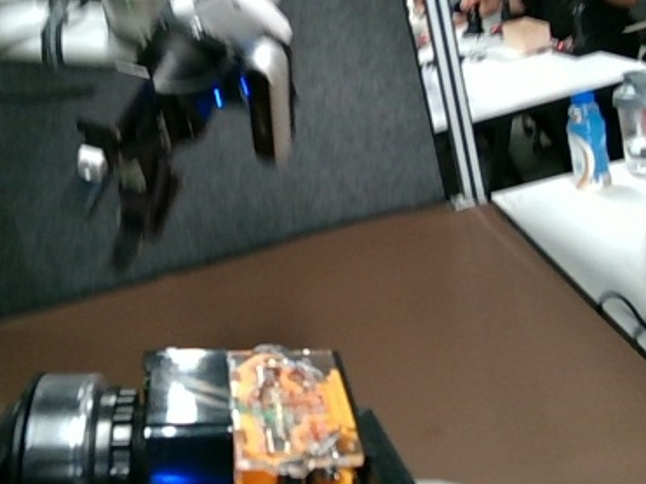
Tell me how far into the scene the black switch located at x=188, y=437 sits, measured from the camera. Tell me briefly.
12cm.
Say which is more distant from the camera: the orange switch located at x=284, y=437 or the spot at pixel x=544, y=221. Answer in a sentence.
The spot at pixel x=544, y=221 is further away.
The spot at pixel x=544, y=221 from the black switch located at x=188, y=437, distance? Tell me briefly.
Just about 127cm.
